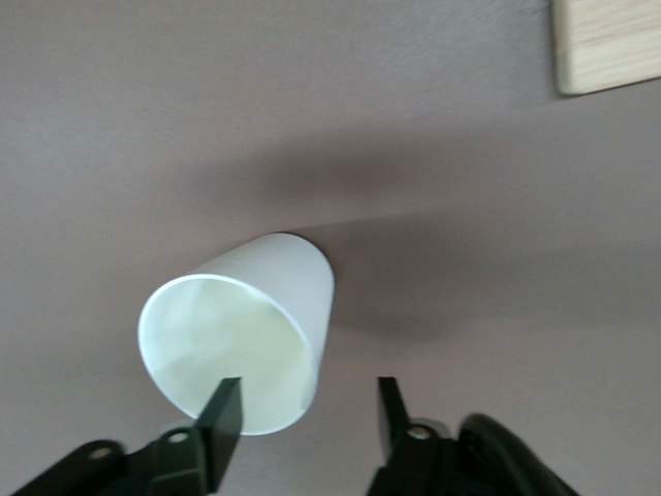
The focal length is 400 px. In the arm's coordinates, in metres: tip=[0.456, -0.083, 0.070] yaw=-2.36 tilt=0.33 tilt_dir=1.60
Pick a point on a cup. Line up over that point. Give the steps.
Cup: at (246, 317)
Going straight down, the gripper lands at: (306, 394)
Gap right in the image: about -0.052 m
Gap up in the image: about -0.003 m
Image right, in the arm's axes = (cos(yaw), sin(yaw)) = (cos(-2.36), sin(-2.36)) = (-0.710, -0.704)
Image up, in the arm's axes = (-sin(yaw), cos(yaw)) = (0.704, -0.710)
Move = gap right * image right + gap up * image up = -0.052 * (-0.710, -0.704) + (-0.003) * (0.704, -0.710) = (0.035, 0.039) m
Target = tip + move = (0.456, -0.083) + (0.035, 0.039) = (0.491, -0.044) m
Length of the move = sqrt(0.035^2 + 0.039^2) = 0.052 m
Lined up already (within 0.02 m)? 0.052 >= 0.02, so no
